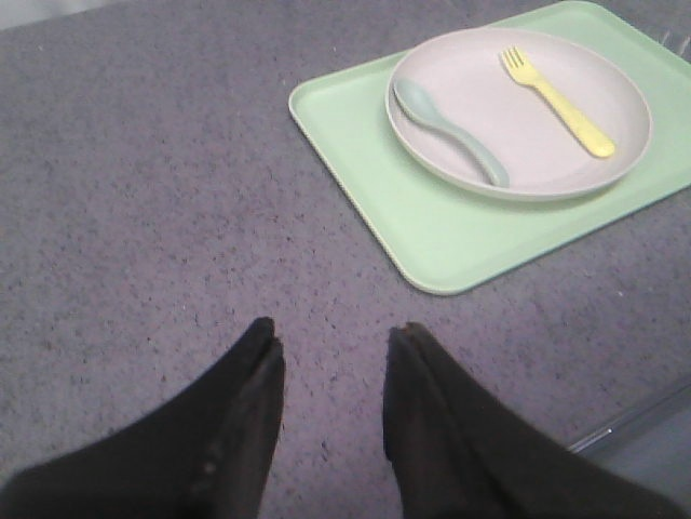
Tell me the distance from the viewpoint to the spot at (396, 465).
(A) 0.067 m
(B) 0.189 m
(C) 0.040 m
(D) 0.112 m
D
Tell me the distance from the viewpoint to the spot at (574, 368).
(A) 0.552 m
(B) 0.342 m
B
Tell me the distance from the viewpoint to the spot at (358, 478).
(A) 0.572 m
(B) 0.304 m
B
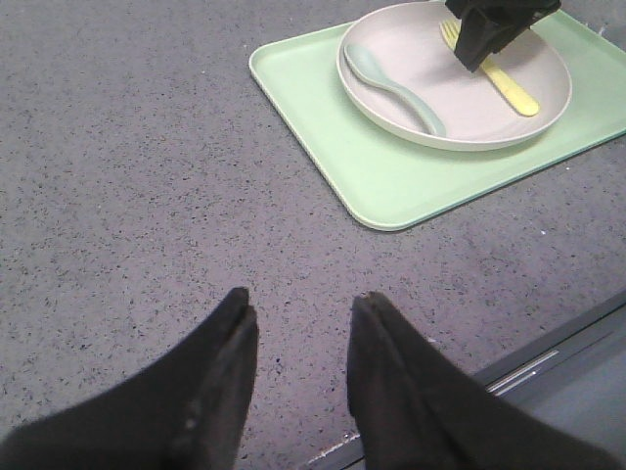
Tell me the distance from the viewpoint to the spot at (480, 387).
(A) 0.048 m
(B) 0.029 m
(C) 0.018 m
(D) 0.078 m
D
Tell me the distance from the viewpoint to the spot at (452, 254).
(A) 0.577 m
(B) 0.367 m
B
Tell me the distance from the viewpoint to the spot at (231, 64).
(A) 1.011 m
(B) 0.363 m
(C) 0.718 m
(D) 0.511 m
D
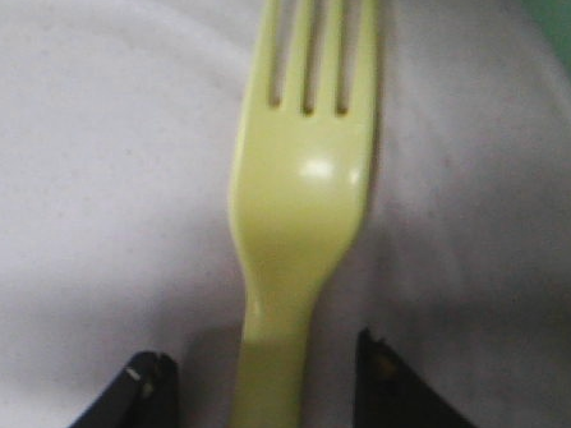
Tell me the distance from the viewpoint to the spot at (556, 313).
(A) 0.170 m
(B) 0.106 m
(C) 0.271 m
B
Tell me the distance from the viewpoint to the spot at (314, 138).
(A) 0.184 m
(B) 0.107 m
B
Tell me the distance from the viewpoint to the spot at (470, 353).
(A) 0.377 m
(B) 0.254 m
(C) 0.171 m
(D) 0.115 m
D
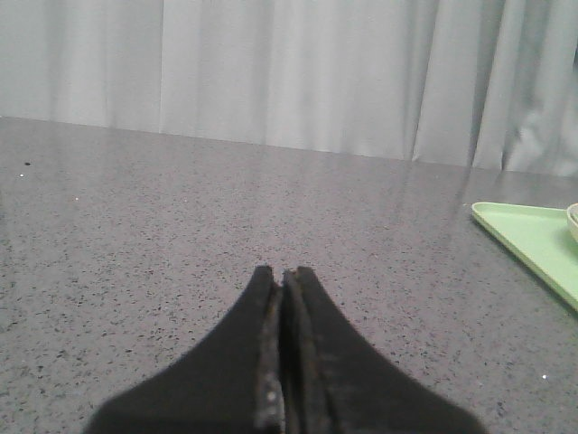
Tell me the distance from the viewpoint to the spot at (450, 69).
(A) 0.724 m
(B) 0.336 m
A
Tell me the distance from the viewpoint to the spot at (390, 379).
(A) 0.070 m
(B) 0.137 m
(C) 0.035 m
A
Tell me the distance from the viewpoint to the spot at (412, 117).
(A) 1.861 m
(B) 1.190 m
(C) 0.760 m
C
